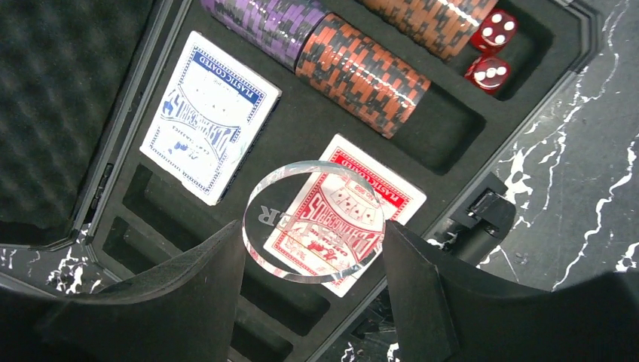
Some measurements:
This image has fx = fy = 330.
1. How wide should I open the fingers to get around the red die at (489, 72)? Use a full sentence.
The true width of the red die at (489, 72) is 20 millimeters.
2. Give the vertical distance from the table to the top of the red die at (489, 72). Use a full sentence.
The top of the red die at (489, 72) is 48 millimeters above the table.
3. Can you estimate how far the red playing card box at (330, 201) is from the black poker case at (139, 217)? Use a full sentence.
The distance from the black poker case at (139, 217) to the red playing card box at (330, 201) is 186 millimeters.
